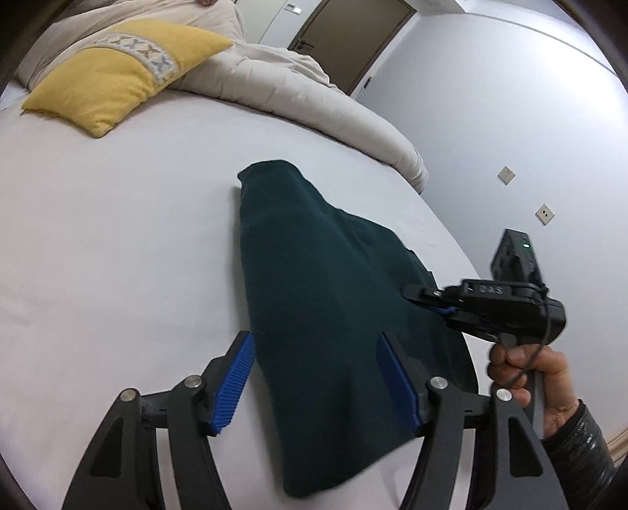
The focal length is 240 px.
Q: The point at column 396, row 88 farther than the beige duvet at column 314, row 98 by, in millimeters? Return JSON.
A: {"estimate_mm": 1205}
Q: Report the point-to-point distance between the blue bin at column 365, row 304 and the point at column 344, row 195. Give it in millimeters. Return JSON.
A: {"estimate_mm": null}
